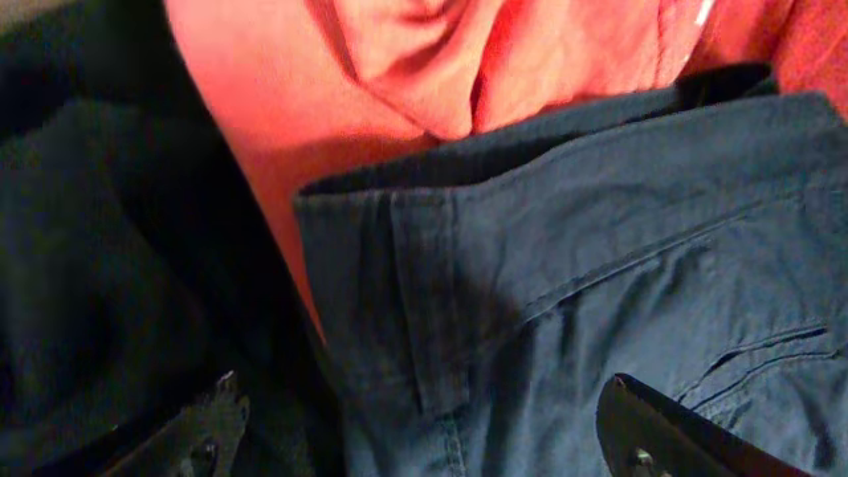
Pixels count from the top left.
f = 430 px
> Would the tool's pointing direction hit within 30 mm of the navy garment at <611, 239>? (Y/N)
N
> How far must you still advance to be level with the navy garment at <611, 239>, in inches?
It's 1.5 in.
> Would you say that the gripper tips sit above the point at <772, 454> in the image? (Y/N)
Y.
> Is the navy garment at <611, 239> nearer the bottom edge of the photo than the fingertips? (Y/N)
N.
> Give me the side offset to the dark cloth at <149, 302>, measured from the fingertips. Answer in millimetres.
I'd say 53 mm to the left.
